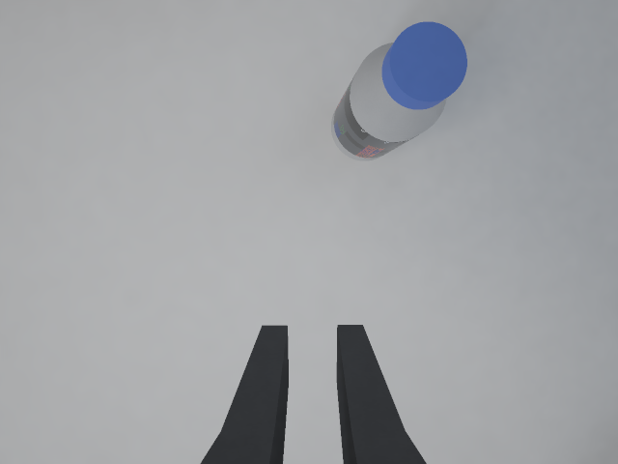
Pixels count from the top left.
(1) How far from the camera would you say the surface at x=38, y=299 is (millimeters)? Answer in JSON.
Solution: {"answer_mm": 285}
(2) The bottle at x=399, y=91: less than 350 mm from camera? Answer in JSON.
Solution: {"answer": true}
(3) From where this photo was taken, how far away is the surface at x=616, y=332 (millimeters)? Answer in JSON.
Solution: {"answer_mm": 314}
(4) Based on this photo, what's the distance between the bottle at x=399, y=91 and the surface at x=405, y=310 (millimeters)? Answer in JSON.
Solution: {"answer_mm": 168}
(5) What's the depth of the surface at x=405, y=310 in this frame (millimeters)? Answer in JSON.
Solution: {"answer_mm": 303}
